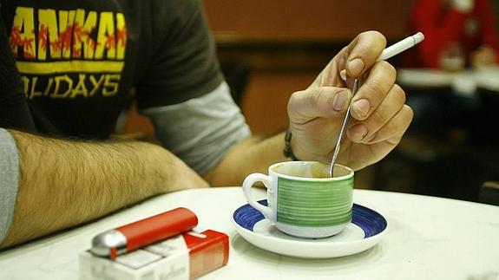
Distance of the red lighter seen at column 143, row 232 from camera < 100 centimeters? yes
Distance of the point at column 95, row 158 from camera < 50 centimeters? no
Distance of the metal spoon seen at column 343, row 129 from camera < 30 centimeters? no
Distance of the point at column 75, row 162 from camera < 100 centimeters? yes
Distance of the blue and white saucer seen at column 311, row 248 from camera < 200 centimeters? yes
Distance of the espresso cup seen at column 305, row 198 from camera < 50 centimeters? no
